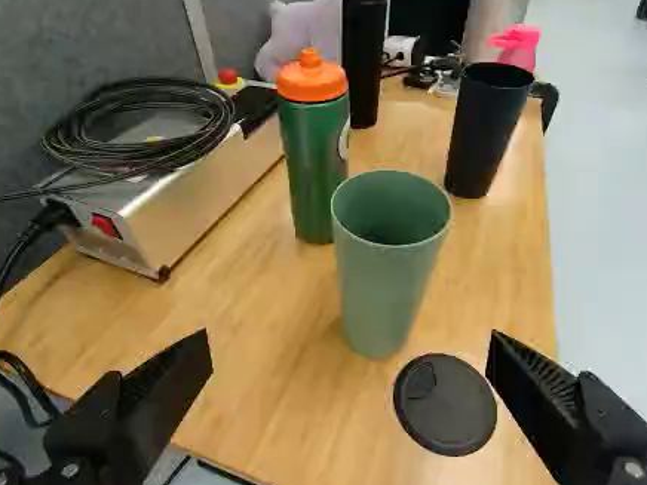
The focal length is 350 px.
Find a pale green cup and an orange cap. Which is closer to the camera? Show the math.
Pale green cup: at (385, 276), depth ≈ 24.8 cm
Orange cap: at (310, 79), depth ≈ 32.2 cm
Compare the depths: 24.8 < 32.2
Answer: pale green cup
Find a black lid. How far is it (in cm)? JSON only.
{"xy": [442, 405], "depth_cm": 31.7}
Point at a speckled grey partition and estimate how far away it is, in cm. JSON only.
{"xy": [9, 49], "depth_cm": 37.3}
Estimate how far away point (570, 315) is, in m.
1.25
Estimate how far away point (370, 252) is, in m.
0.23
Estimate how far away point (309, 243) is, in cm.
46.3
